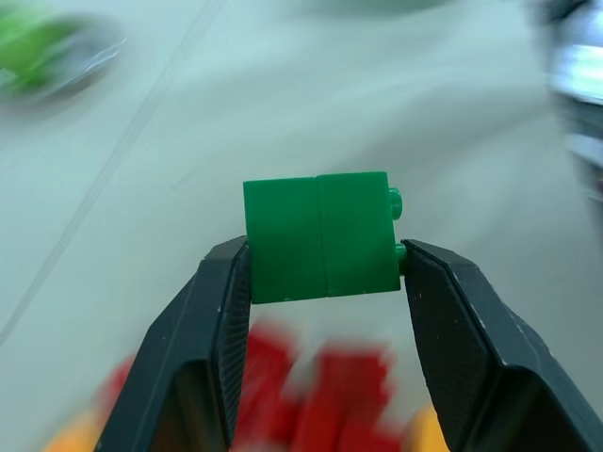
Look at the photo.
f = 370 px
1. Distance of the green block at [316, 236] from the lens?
About 0.097 meters
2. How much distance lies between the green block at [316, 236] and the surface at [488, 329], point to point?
About 0.047 meters
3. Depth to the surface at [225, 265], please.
About 0.082 meters
